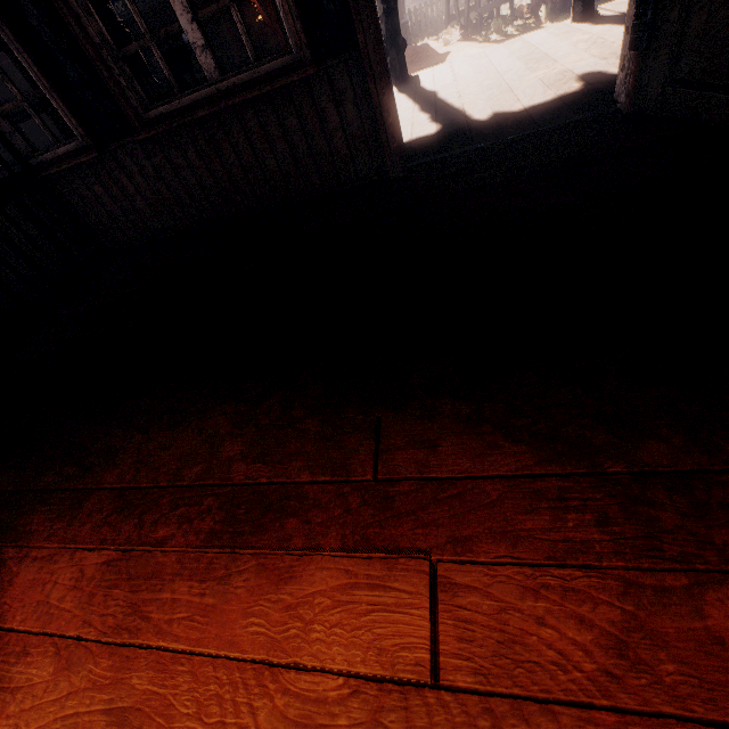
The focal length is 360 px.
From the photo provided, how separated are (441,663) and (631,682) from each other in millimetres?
373

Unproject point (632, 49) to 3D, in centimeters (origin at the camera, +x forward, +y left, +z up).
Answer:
(227, -167, 196)

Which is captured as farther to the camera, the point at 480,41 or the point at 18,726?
the point at 480,41

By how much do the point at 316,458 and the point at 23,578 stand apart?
3.77ft

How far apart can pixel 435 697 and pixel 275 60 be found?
340 cm

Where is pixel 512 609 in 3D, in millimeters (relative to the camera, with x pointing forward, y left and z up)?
(855, -346, -576)

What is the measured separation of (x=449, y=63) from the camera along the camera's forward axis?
5.46 m

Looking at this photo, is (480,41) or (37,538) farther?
(480,41)

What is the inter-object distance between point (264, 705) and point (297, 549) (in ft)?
1.14

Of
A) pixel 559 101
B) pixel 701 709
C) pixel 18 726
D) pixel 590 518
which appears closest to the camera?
pixel 701 709

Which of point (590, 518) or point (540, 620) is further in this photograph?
point (590, 518)

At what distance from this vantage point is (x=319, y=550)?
1.08m

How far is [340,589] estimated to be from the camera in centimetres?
98

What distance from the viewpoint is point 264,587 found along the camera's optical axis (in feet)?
3.41

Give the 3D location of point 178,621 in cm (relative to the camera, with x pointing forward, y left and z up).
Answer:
(105, 54, -74)

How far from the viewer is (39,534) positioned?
145 centimetres

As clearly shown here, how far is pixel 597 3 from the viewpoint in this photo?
30.8 feet

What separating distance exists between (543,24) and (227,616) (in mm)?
14779

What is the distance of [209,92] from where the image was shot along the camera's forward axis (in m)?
2.70

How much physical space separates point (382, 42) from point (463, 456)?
2720 mm

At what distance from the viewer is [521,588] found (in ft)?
2.88

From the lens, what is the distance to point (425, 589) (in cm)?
92

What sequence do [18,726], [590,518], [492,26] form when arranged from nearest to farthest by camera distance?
[590,518] → [18,726] → [492,26]
